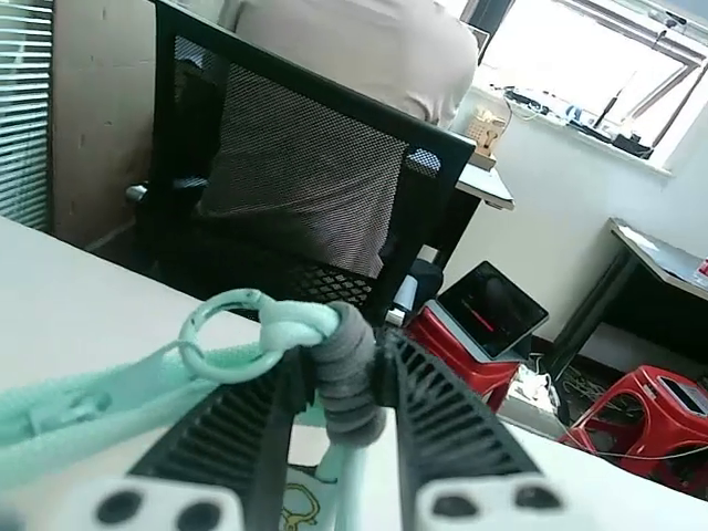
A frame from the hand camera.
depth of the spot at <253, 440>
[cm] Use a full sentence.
Looking through the camera, the spot at <253, 440> is about 9.3 cm away.
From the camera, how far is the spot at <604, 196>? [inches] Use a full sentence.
The spot at <604, 196> is at a depth of 80.1 in.
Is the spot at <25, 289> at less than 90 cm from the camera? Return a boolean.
True
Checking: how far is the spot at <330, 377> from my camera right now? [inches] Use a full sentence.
The camera is separated from the spot at <330, 377> by 4.8 in.
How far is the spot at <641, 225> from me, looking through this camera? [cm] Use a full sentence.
From the lens, the spot at <641, 225> is about 205.8 cm away.
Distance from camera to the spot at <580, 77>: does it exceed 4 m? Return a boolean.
False
